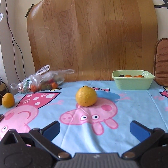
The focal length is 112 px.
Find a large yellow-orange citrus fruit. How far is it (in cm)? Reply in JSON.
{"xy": [86, 96], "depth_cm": 31.4}
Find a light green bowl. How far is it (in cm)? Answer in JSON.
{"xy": [133, 81], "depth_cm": 39.4}
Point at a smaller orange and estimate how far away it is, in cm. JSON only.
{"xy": [8, 100], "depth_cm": 35.5}
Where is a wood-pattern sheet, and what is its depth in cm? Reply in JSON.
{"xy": [92, 42], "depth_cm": 52.8}
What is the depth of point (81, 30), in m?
0.506
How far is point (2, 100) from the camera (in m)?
0.347
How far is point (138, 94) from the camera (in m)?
0.378
